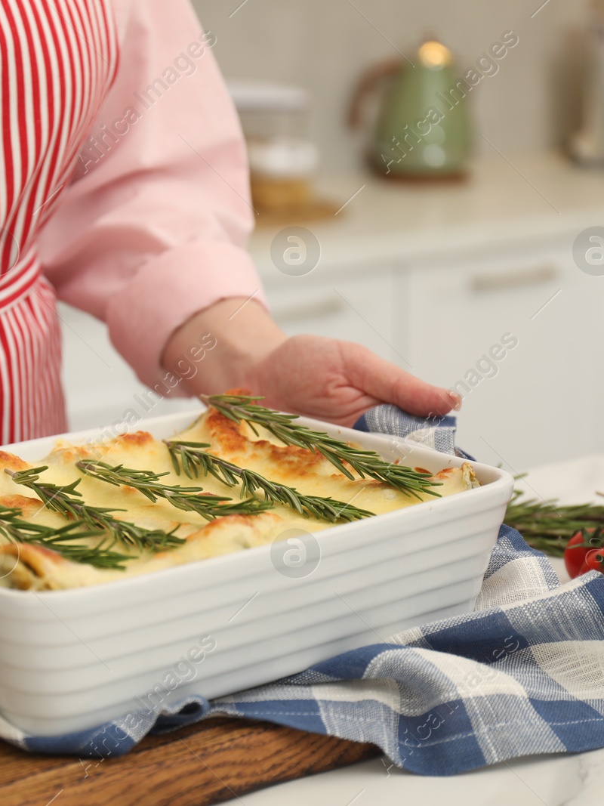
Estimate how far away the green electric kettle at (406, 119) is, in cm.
366.9
